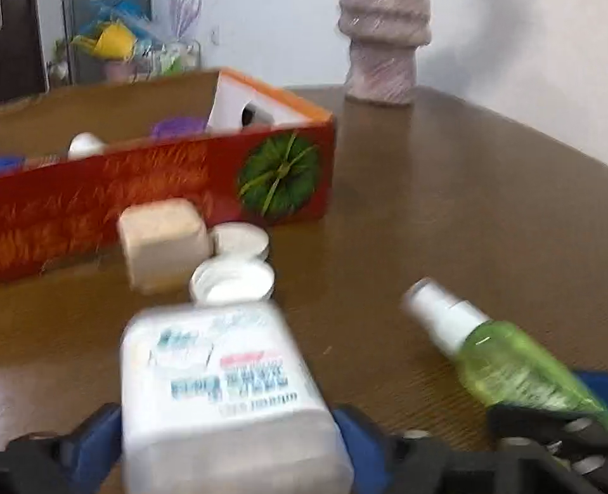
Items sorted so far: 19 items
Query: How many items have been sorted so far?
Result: So far, 19 items have been sorted.
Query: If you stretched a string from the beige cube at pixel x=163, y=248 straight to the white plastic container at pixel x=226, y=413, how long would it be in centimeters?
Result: 12.8
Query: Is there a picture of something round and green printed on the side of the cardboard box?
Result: Yes, there is
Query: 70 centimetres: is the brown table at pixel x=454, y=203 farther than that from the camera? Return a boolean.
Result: False
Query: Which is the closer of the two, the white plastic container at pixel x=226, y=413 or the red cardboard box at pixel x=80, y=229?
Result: white plastic container
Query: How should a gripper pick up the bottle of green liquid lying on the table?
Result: Grip it gently around the middle of its body and avoid pressing on the white top.
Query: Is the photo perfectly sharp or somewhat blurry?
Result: Somewhat blurry
